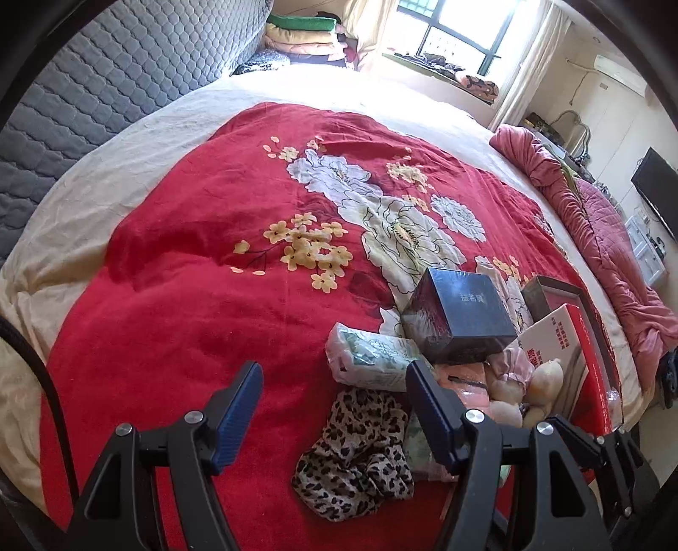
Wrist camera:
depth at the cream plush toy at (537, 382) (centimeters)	16.6
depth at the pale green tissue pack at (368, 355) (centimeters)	15.7
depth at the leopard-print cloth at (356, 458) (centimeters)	15.1
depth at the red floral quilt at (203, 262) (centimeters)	22.0
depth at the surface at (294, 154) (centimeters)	35.7
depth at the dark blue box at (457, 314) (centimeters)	18.2
